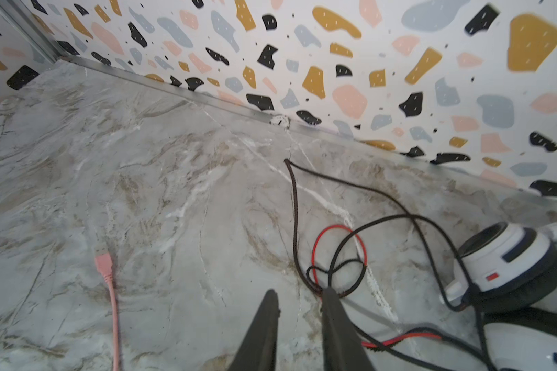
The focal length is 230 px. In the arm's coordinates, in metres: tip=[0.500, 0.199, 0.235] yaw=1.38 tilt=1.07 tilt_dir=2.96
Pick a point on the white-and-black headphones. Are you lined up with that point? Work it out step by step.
White-and-black headphones: at (504, 260)
Going straight down, the gripper lands at: (301, 326)
Gap right in the picture: about 0.195 m
Gap up in the picture: about 0.045 m
Picture right, in the arm's axes = (cos(yaw), sin(yaw)) = (cos(1.38), sin(1.38)) = (0.190, 0.982)
Picture up, in the arm's axes = (-sin(yaw), cos(yaw)) = (-0.982, 0.190)
Move = gap right * picture right + gap up * picture up = 0.195 * (0.190, 0.982) + 0.045 * (-0.982, 0.190) = (-0.007, 0.200) m
Goal = tip + move = (0.500, 0.199) + (-0.007, 0.200) = (0.493, 0.399) m
Length of the move = sqrt((-0.007)^2 + 0.200^2) = 0.200 m
Lined up (within 0.02 m)? 0.200 >= 0.02, so no
